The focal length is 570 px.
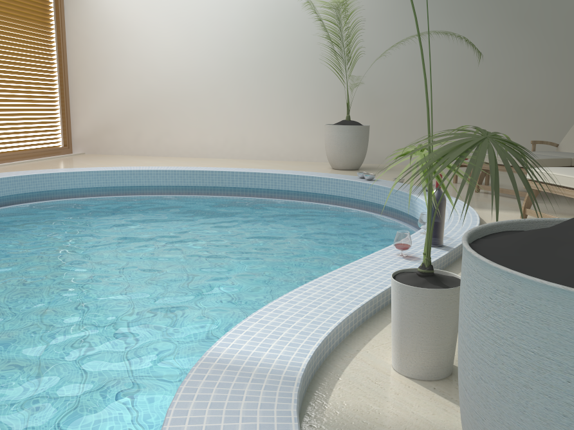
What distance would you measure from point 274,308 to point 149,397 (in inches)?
23.7

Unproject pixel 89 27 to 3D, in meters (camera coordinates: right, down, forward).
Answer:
(-3.29, -3.13, 9.64)

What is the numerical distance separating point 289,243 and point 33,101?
6433 millimetres

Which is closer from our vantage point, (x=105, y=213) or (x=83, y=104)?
(x=105, y=213)

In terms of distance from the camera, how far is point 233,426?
146cm

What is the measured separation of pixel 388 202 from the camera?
19.6ft

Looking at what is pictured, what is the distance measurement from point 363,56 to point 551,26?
2809 mm

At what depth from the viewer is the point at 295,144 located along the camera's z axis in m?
9.41

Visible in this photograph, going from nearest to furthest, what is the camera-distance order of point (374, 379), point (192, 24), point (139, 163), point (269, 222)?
1. point (374, 379)
2. point (269, 222)
3. point (139, 163)
4. point (192, 24)

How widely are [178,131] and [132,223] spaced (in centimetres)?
443

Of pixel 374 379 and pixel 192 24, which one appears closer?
pixel 374 379

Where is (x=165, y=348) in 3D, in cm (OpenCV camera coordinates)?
(-58, 64, 274)

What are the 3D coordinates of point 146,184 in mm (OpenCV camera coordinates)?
(-1761, -386, 7208)

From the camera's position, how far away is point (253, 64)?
366 inches

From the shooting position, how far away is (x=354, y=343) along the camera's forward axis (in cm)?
218

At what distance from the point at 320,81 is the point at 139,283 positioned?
620 centimetres

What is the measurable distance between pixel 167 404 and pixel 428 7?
7.99m

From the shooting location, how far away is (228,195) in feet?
24.2

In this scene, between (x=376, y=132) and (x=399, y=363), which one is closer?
(x=399, y=363)

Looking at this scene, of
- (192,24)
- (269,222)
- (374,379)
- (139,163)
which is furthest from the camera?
(192,24)

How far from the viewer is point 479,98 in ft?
28.8

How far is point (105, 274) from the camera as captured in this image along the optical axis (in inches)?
154

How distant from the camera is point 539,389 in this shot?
2.77 ft
